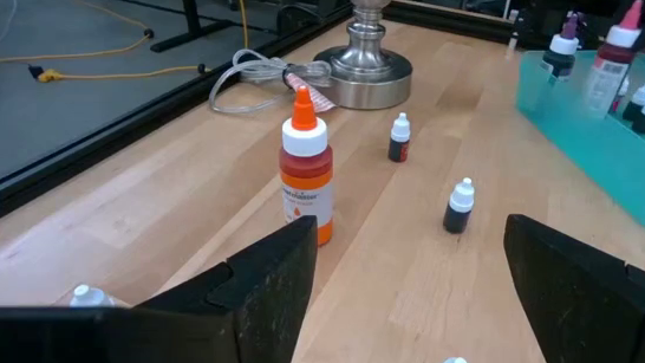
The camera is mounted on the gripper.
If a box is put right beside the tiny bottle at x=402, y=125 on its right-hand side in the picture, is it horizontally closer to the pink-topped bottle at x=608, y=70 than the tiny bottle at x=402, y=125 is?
Yes.
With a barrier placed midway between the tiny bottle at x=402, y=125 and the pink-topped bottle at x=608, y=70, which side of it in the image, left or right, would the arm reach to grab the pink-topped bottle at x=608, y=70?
Right.
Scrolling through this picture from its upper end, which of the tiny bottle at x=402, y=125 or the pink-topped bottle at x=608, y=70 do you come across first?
The pink-topped bottle.
